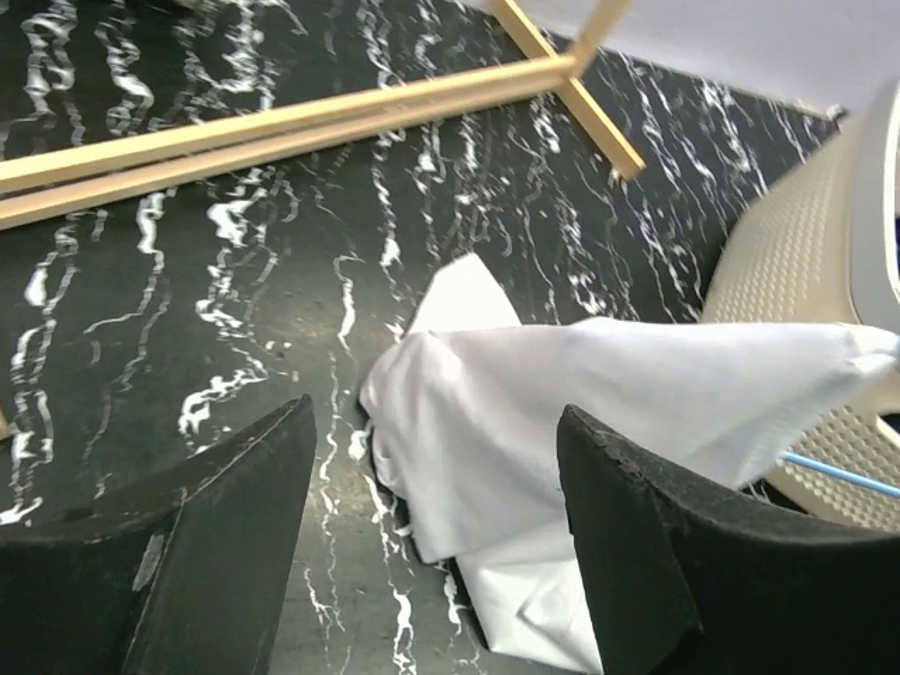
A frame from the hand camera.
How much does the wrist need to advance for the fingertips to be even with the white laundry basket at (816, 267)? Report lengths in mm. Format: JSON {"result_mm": 218}
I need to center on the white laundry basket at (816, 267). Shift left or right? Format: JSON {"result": "right"}
